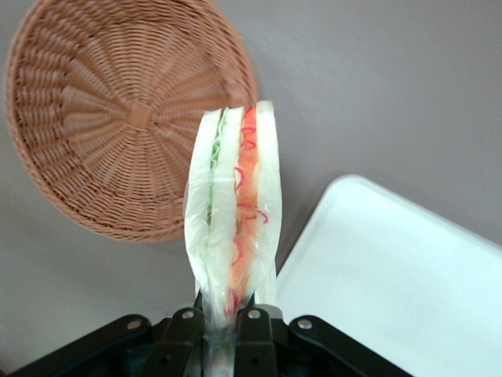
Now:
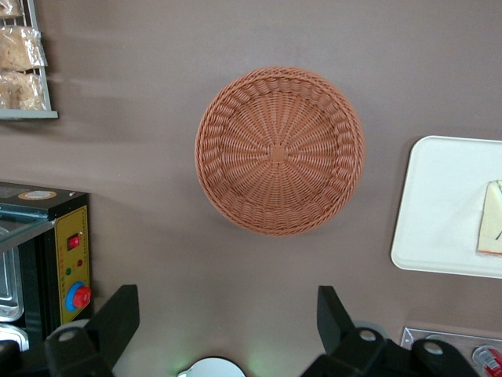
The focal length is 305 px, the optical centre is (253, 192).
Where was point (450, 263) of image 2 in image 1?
hidden
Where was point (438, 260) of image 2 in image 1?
hidden
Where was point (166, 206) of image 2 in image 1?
out of view
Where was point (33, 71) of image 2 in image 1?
out of view
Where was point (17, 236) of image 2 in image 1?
out of view
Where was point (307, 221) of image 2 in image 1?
[146, 228]
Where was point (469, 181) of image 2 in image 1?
[388, 259]
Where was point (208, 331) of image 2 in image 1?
out of view
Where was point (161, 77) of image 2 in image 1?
out of view
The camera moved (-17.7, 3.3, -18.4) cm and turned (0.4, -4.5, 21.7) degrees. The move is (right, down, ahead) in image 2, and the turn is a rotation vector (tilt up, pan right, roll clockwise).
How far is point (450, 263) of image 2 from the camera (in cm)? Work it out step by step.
In image 1: hidden, so can't triangulate
Depth by eye: about 60.3 cm
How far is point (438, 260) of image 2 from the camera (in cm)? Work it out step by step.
In image 1: hidden, so can't triangulate
Depth by eye: about 60.4 cm
